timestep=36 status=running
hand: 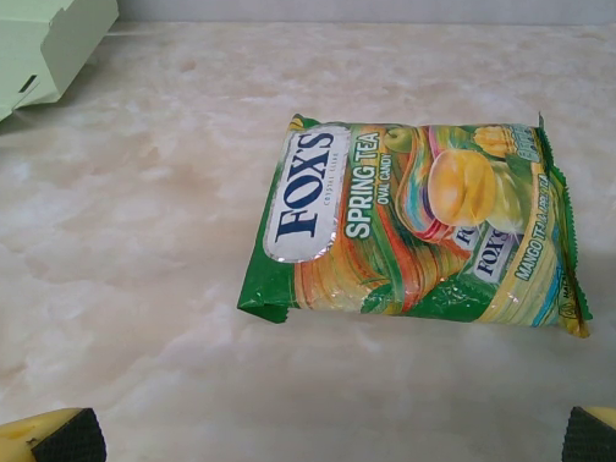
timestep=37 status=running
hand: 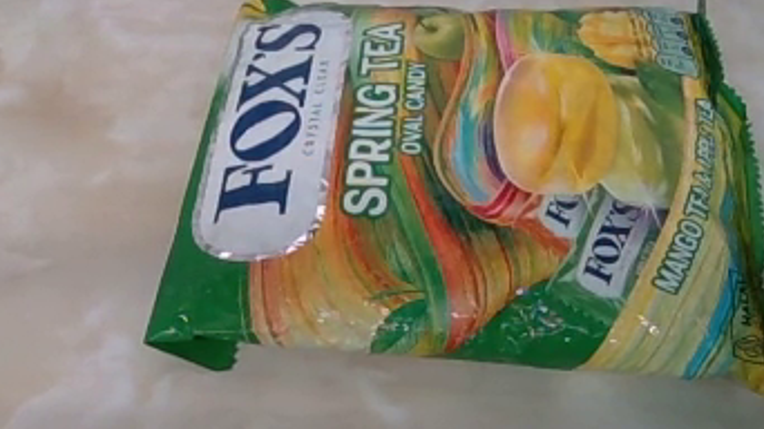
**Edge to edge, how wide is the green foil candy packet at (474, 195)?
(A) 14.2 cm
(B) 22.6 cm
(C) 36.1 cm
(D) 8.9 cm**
A

